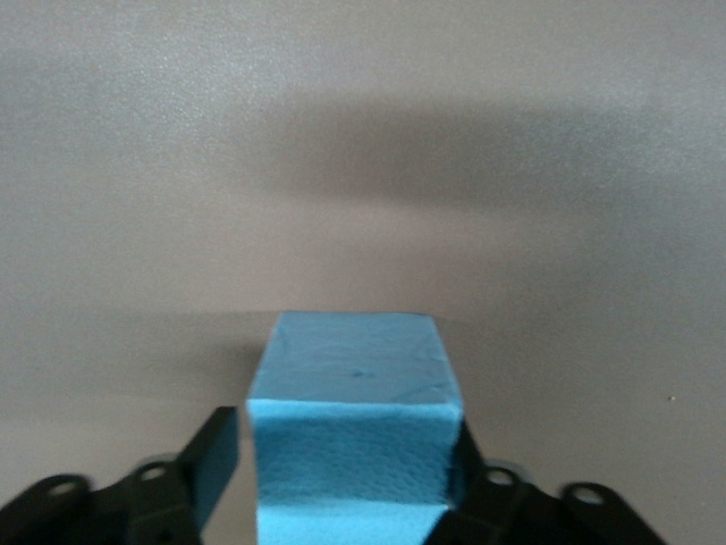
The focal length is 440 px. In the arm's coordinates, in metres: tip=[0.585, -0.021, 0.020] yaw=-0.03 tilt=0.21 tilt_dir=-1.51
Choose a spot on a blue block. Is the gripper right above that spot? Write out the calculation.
Blue block: pixel (354, 403)
Spot straight below the gripper: (338, 443)
Offset right in the picture ~ 0.007 m
Offset up in the picture ~ 0.042 m
Picture right, in the arm's axes = (cos(yaw), sin(yaw)) = (cos(-0.03), sin(-0.03)) = (1.000, -0.030)
Picture up, in the arm's axes = (-sin(yaw), cos(yaw)) = (0.030, 1.000)
Move = offset right * picture right + offset up * picture up = 0.007 * (1.000, -0.030) + 0.042 * (0.030, 1.000) = (0.008, 0.042) m
Goal = tip + move = (0.585, -0.021) + (0.008, 0.042) = (0.593, 0.021) m
Length of the move = sqrt(0.008**2 + 0.042**2) = 0.043 m
Lined up (within 0.02 m)? 0.043 >= 0.02, so no
